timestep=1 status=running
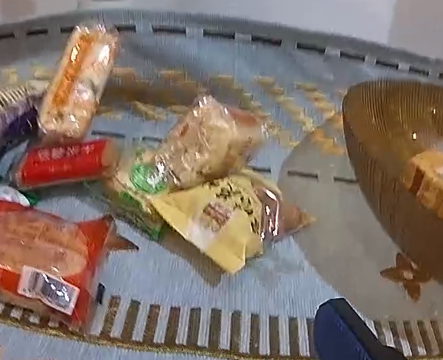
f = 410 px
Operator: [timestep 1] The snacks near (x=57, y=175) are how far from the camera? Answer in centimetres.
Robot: 23.0 centimeters
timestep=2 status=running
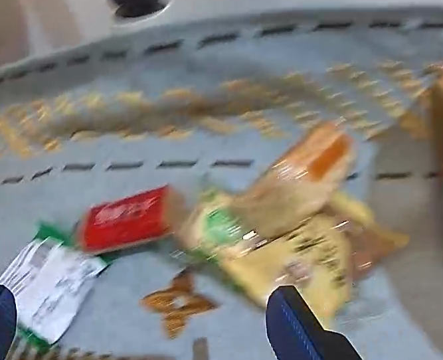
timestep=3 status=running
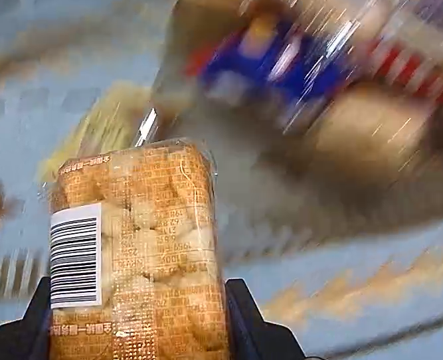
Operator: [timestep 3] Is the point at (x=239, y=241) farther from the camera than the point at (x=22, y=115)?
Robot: no
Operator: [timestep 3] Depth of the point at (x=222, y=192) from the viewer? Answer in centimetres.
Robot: 23.2 centimeters
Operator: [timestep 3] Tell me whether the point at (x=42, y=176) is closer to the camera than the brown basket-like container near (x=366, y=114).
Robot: no
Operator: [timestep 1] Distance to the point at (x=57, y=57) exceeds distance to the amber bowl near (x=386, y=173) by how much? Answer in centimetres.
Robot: 10.4 centimeters
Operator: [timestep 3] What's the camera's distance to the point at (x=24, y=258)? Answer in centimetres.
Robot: 21.5 centimeters
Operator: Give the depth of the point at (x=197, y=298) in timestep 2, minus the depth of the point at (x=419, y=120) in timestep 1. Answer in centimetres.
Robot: -12.5 centimeters
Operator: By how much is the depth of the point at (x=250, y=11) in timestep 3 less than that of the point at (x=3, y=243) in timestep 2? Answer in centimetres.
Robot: 4.0 centimeters
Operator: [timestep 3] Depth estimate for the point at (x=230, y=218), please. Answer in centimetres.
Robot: 22.0 centimeters
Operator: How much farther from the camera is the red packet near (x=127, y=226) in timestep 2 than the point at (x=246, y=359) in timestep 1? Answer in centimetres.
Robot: 4.0 centimeters
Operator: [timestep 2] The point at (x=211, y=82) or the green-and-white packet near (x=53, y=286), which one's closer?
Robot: the green-and-white packet near (x=53, y=286)
